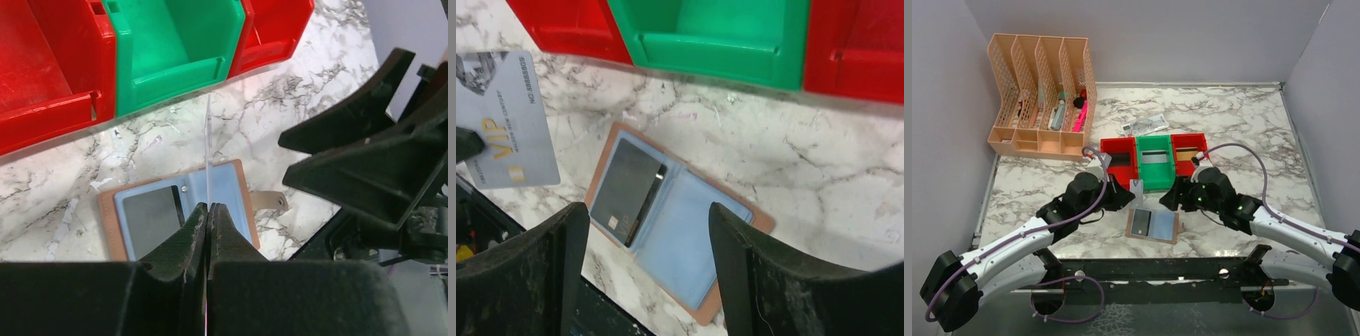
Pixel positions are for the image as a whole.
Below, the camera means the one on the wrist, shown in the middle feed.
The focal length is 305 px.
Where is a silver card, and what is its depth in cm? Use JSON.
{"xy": [492, 119], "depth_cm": 16.7}
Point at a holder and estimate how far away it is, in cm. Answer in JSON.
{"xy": [688, 238], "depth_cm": 23.8}
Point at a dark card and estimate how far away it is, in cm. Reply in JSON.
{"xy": [629, 183], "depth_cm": 26.7}
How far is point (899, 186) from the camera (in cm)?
16.9
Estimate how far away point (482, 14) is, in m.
0.41
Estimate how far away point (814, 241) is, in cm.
19.5
